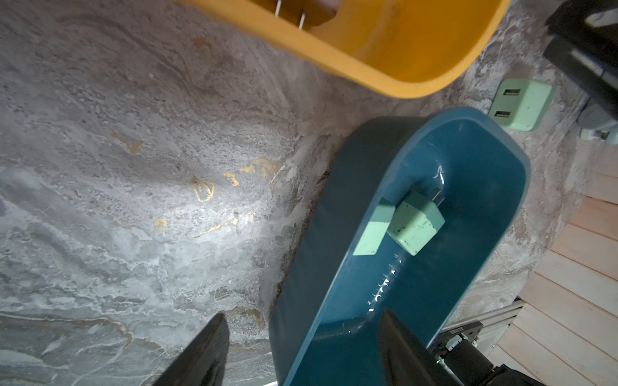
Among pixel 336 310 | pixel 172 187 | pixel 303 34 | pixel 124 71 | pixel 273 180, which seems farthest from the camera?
pixel 336 310

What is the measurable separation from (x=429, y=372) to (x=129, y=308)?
0.594 ft

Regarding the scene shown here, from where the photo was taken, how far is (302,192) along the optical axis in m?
0.167

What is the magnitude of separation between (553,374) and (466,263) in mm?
673

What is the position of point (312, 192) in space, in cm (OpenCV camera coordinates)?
(0.7, -0.2, 17.1)

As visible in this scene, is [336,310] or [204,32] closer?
[204,32]

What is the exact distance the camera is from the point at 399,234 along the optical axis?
196 mm

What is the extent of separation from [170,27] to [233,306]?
18.2 centimetres

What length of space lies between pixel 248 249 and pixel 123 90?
11.6 centimetres

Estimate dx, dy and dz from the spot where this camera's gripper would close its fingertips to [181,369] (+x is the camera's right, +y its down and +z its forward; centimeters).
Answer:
(-3.7, -0.2, -3.1)

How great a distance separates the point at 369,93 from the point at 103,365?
10.57 inches

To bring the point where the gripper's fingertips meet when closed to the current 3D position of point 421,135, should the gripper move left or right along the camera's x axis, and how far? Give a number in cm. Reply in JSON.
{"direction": "right", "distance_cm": 5.9}

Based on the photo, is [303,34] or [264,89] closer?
[303,34]

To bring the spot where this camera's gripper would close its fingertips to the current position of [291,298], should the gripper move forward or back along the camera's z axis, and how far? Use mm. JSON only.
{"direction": "forward", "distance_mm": 72}

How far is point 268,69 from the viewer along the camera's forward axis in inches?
4.95

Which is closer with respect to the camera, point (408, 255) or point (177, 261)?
point (177, 261)

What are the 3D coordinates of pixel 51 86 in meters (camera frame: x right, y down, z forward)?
(-0.112, -0.046, 0.095)

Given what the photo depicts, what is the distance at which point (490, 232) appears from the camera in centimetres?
18.6

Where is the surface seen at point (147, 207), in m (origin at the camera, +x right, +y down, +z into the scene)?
(-0.094, 0.007, 0.129)

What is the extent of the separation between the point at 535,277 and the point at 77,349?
0.848m

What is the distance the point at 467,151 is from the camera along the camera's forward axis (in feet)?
0.571

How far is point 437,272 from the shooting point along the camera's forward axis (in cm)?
21.6

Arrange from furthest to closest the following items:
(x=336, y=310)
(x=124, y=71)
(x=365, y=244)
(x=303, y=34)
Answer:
(x=336, y=310), (x=365, y=244), (x=124, y=71), (x=303, y=34)

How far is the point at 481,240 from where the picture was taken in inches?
7.48

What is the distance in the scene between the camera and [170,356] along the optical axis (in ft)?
0.586

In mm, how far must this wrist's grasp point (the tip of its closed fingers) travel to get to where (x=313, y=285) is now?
47

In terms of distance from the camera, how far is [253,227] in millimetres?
162
